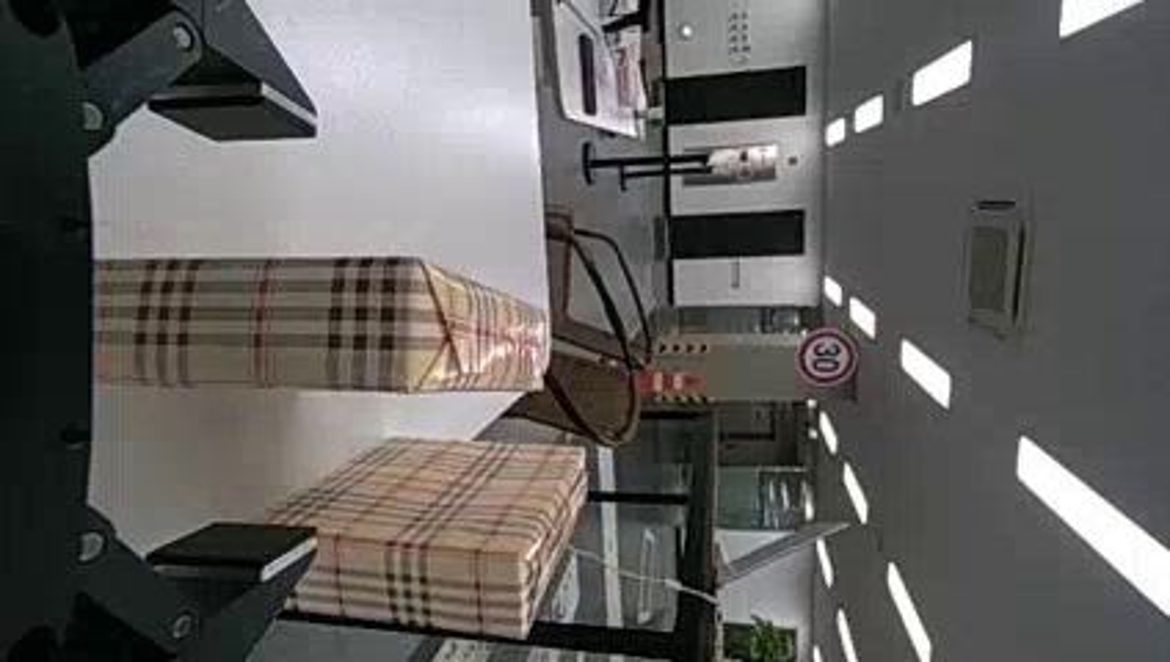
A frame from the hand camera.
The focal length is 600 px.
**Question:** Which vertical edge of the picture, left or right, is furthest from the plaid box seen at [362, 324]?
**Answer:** right

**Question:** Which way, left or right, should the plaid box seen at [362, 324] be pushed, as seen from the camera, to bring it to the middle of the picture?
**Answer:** right

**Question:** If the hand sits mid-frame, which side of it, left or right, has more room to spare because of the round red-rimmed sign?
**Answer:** left

